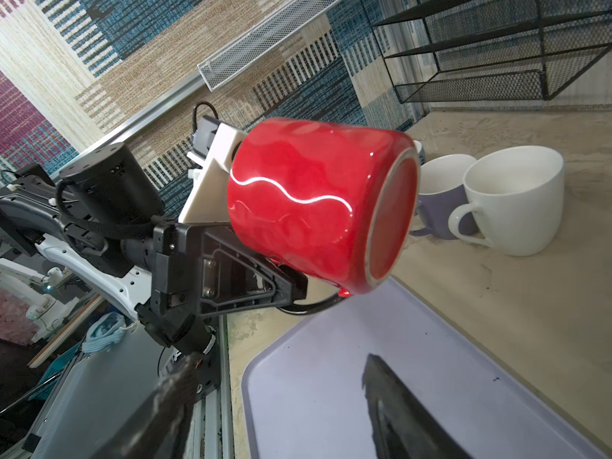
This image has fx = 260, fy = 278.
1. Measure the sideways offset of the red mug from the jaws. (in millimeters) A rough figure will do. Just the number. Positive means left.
-20
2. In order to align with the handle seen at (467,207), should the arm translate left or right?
right
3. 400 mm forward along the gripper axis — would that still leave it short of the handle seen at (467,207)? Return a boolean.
False
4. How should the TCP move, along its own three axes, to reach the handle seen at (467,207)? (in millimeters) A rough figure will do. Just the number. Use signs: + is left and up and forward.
[-212, -25, 203]
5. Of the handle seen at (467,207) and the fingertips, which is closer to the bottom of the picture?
The fingertips
